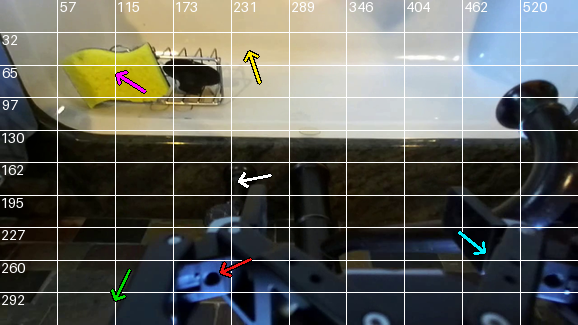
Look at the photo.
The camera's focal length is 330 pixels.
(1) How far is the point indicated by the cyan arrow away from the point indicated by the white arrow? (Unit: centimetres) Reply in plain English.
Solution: Around 35.5 centimeters, point to point.
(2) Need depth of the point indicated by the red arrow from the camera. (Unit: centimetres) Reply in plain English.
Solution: Its depth is about 11.6 centimeters.
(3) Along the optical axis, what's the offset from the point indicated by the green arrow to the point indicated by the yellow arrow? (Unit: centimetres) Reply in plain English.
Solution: Around 18.6 centimeters, I think.
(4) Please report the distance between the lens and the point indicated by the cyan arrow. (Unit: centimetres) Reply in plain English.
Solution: Roughly 12.8 centimeters.
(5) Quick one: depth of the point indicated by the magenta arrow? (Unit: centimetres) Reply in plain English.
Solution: Looks like 44.4 centimeters.
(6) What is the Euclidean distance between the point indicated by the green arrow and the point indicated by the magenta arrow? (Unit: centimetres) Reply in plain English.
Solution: I get 29.1 centimeters.
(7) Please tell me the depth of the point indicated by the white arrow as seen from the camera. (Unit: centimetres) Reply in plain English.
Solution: It's about 45.2 centimeters away.
